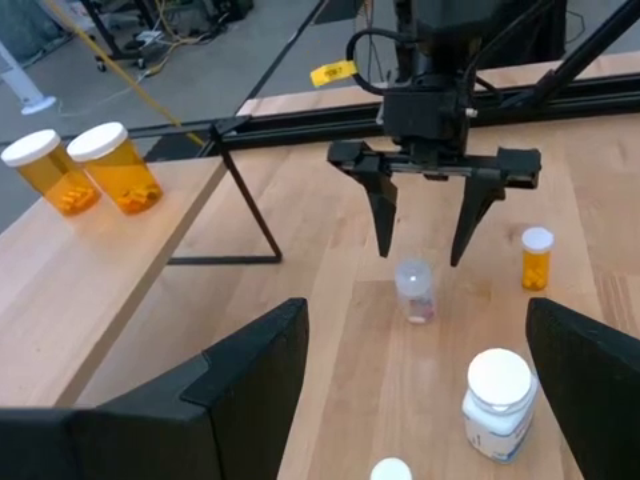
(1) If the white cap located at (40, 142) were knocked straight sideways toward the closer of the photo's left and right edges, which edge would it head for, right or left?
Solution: left
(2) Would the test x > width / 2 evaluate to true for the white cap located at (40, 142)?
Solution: no
